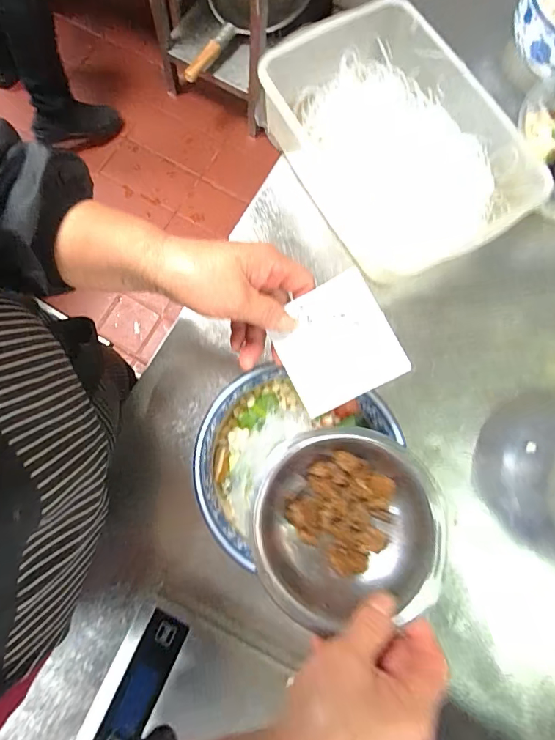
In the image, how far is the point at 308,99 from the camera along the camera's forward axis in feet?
1.577

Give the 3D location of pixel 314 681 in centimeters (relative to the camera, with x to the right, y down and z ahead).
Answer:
(1.9, 17.7, 27.6)

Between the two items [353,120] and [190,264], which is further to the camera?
[353,120]

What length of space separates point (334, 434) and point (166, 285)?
16.1 cm

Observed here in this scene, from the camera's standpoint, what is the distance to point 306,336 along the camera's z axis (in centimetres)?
31.1

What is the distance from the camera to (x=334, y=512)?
340mm

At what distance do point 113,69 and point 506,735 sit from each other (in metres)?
1.716

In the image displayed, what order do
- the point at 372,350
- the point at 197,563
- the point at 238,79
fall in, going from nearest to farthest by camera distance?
1. the point at 372,350
2. the point at 197,563
3. the point at 238,79

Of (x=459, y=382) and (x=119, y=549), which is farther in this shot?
(x=459, y=382)

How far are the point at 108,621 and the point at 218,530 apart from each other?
0.163 meters

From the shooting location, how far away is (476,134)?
445 millimetres

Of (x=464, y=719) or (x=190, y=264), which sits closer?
(x=190, y=264)

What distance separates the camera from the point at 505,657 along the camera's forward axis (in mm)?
437

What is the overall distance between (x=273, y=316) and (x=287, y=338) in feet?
0.090

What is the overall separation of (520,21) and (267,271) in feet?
1.574

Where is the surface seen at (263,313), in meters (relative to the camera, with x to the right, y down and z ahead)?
(-0.011, -0.039, 0.282)

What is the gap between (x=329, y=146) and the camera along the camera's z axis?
48.2 cm

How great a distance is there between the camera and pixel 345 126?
18.84 inches

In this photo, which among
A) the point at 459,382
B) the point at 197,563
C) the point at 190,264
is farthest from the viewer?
the point at 459,382

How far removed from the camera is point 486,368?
0.473 m

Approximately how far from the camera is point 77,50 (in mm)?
1244

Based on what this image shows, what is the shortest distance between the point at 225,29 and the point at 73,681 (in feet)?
4.520

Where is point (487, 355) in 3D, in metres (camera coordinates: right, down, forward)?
(0.218, -0.020, 0.477)
